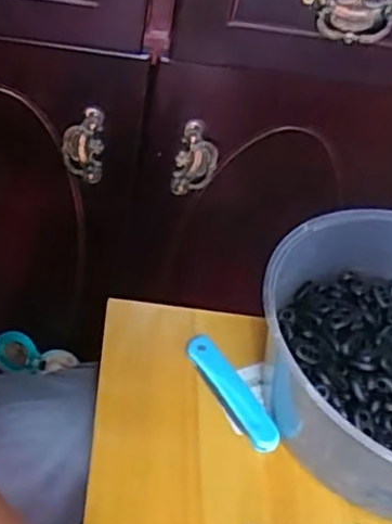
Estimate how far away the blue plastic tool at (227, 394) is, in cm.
48.6
